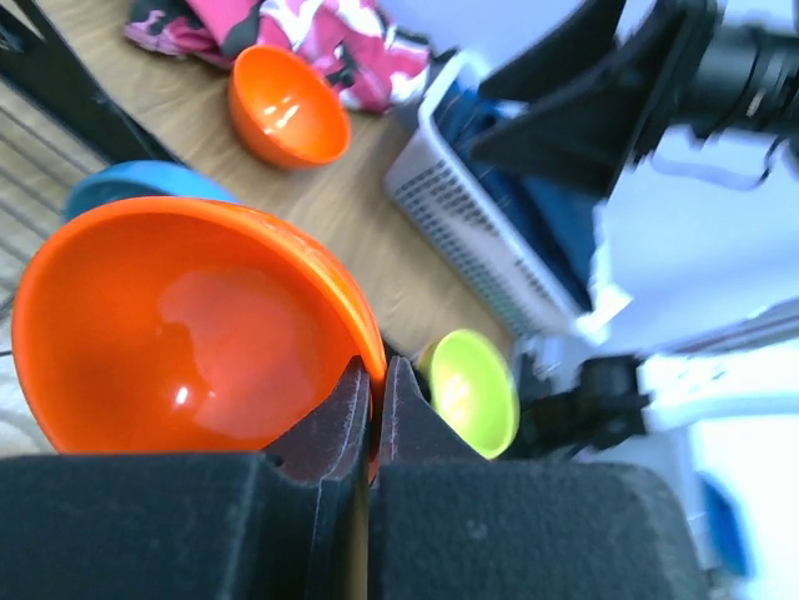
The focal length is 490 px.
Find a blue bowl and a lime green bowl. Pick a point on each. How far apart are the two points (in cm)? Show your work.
Blue bowl: at (140, 178), depth ≈ 23.1 cm
Lime green bowl: at (472, 390), depth ≈ 46.8 cm
Offset across the image ≈ 23.8 cm
Depth offset = 46.8 - 23.1 = 23.7 cm
Distance = sqrt(offset across the image^2 + depth offset^2) = sqrt(23.8^2 + 23.7^2) = 33.6 cm
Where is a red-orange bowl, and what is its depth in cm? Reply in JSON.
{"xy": [290, 118], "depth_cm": 44.3}
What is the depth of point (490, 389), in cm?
46.7
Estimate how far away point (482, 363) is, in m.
0.467
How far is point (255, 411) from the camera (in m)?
0.174
